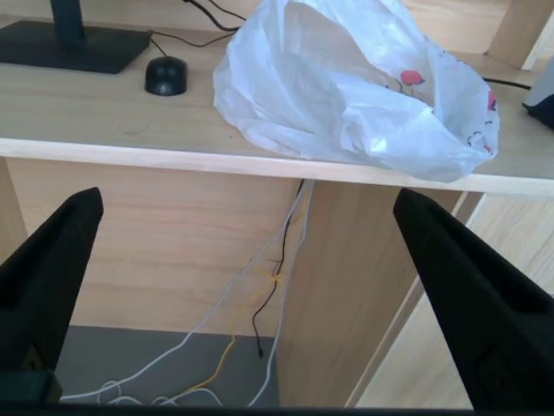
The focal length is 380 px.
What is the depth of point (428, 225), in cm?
11.0
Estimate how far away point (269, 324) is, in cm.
121.4
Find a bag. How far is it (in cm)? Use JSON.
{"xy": [352, 82], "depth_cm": 26.0}
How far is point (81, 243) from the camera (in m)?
0.111
